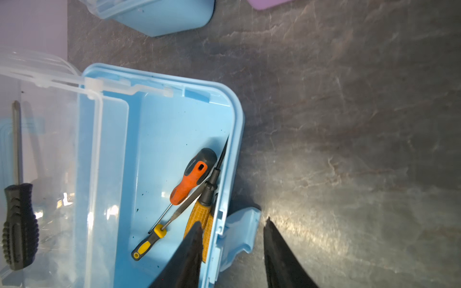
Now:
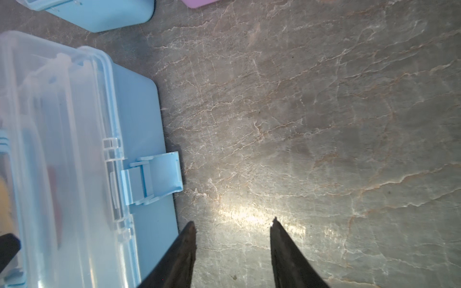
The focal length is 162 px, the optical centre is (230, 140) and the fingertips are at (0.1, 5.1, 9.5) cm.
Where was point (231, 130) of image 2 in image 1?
[295, 162]
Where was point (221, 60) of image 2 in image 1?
[290, 75]
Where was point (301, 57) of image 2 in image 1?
[419, 81]
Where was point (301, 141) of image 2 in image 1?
[402, 198]
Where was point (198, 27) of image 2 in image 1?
[263, 32]
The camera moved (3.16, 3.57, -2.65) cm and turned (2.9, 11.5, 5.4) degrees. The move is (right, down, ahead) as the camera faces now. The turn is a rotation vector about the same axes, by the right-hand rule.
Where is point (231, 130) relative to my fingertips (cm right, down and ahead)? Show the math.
Same point in image 1: (295, 162)
Lens distortion: small
With the camera's turn undone = (295, 162) rotated by (-2.9, -11.5, -5.4) degrees = (262, 164)
Disparity in y = 164 − 130 = 34 px
Pixels from centre = 164 − 140 = 24 px
Depth = (focal length × move down − pixels from centre × move ahead) / disparity = (162 × 3.57 − 24 × (-2.65)) / 34 = (578.34 − (-63.6)) / 34 = 641.94 / 34 = 18.9 cm
Right of the camera = (x − centre x) × depth / focal length = (231 − 230) × 18.9 / 162 = 0.1 cm
Down from the camera = (y − centre y) × depth / focal length = (130 − 140) × 18.9 / 162 = -1.2 cm
Offset = (right, down, depth) − fingertips = (0.1, -1.2, 18.9) − (0.1, 5.1, 9.5) = (0.0, -6.3, 9.4) cm
Would the fingertips close on that exact spot? no
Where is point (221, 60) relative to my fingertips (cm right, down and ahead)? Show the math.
Same point in image 1: (290, 75)
Lens distortion: small
With the camera's turn undone = (290, 75) rotated by (-2.9, -11.5, -5.4) degrees = (249, 84)
Disparity in x = 249 − 221 = 28 px
Pixels from centre = 249 − 230 = 19 px
Depth = (focal length × move right − pixels from centre × move ahead) / disparity = (162 × 3.16 − 19 × (-2.65)) / 28 = (511.92 − (-50.35)) / 28 = 562.27 / 28 = 20.1 cm
Right of the camera ≈ -1.1 cm
Down from the camera ≈ -9.3 cm
Offset = (right, down, depth) − fingertips = (-1.1, -9.3, 20.1) − (0.1, 5.1, 9.5) = (-1.2, -14.4, 10.6) cm
Would the fingertips close on that exact spot? no
